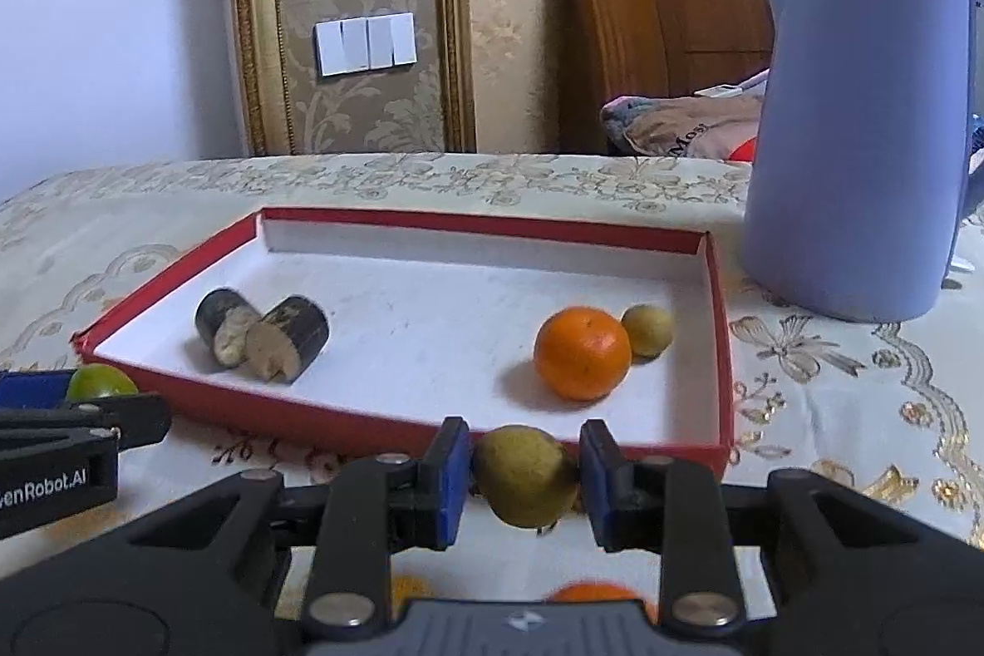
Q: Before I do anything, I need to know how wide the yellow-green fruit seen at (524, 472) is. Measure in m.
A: approx. 0.021m
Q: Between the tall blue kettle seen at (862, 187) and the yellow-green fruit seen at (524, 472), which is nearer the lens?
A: the yellow-green fruit
